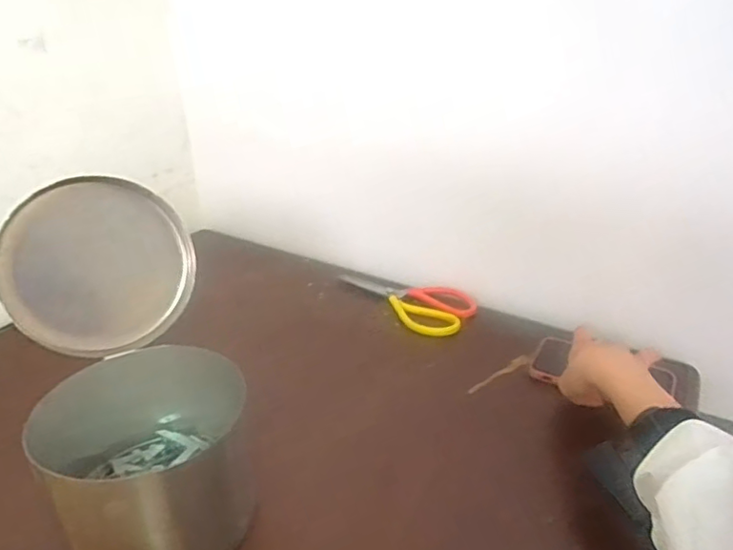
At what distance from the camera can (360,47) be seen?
81.8 cm

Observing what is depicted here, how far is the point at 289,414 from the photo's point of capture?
64.0 cm

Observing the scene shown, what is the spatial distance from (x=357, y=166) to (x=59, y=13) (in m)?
0.431

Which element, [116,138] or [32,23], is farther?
[116,138]

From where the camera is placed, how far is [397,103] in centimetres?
83.1

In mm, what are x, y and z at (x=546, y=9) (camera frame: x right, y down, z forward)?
(220, -323, 689)

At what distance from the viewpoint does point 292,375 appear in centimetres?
68.7

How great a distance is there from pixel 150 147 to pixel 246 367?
16.79 inches

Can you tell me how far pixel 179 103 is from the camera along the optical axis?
92.8 centimetres

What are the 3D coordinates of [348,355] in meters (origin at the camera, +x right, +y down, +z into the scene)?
(-0.020, 0.098, 0.712)

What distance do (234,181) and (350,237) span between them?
0.219 metres

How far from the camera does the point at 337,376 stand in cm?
68.1

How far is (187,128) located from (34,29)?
0.834 ft

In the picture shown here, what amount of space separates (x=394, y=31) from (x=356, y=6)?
6.1 cm

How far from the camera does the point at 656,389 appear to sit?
1.645ft

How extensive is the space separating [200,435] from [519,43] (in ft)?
1.932

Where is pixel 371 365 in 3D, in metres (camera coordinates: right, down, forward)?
(0.008, 0.108, 0.695)

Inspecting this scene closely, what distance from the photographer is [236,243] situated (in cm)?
99.8

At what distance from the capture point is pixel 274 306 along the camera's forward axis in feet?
2.681

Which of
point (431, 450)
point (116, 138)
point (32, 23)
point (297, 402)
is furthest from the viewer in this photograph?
point (116, 138)

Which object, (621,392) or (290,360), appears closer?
(621,392)

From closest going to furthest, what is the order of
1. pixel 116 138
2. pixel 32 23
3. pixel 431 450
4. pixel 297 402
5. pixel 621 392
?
pixel 621 392
pixel 431 450
pixel 297 402
pixel 32 23
pixel 116 138

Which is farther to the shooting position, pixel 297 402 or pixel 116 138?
pixel 116 138
